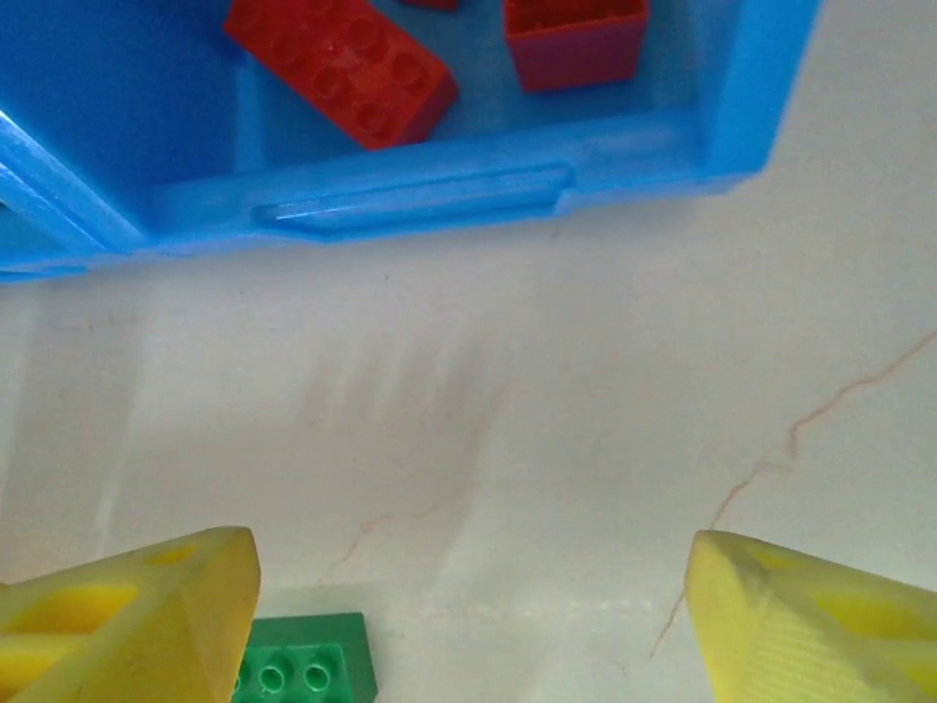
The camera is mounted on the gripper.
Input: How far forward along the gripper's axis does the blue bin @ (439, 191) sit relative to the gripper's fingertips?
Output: Roughly 63 mm
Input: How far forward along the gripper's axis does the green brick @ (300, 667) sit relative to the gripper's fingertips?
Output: Roughly 51 mm
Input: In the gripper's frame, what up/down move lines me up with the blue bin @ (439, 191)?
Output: Up by 46 mm
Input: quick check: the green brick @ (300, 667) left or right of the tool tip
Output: Left
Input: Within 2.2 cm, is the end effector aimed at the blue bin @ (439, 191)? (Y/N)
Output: N
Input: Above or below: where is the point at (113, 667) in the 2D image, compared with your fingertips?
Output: Below
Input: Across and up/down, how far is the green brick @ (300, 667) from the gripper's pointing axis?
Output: Left by 56 mm, then down by 104 mm
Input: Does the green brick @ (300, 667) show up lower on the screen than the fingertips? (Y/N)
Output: Y
